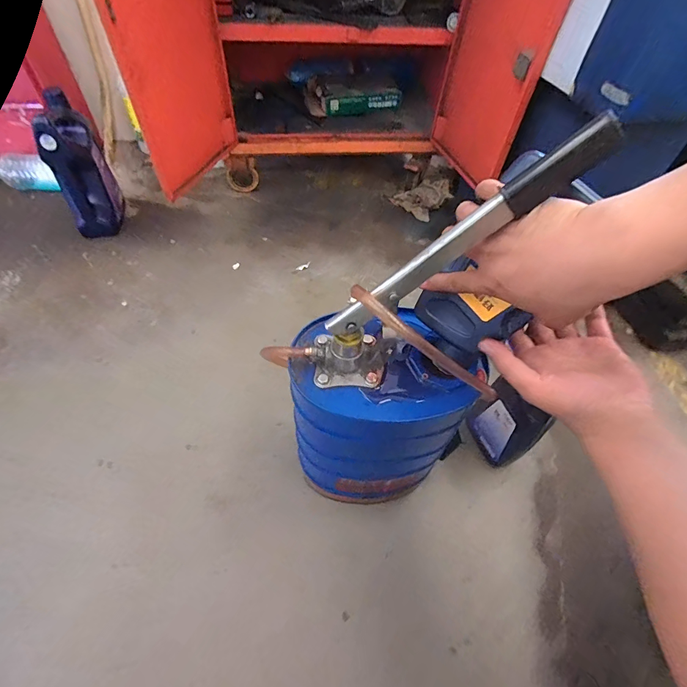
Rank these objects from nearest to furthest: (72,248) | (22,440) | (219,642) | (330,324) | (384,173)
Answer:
(330,324)
(219,642)
(22,440)
(72,248)
(384,173)

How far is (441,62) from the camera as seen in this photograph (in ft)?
4.101

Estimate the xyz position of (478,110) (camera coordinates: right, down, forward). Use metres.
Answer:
(0.340, -0.586, 0.972)

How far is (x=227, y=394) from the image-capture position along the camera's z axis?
0.836m

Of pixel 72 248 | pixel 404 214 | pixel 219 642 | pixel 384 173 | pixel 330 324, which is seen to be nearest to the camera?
pixel 330 324

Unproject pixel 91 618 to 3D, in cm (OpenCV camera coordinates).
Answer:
(-37.2, 40.7, 57.1)

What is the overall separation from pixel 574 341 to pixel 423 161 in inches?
37.91

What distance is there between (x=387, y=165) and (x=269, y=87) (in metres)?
0.459

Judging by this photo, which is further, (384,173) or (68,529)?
(384,173)

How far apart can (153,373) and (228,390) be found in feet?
0.543

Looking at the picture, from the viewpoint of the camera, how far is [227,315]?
951 mm

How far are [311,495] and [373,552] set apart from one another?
14.0 centimetres

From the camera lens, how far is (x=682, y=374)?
880 mm

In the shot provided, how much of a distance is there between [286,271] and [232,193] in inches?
15.39

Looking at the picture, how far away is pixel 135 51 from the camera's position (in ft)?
2.327

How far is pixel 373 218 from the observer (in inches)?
48.58

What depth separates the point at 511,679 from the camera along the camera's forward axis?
0.549 m

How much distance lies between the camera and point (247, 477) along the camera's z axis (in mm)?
708

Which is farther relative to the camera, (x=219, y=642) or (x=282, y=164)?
(x=282, y=164)

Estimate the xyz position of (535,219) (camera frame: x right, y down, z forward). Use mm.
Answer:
(159, -103, 320)

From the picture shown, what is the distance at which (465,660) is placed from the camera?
56.3 centimetres

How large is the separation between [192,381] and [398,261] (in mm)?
631
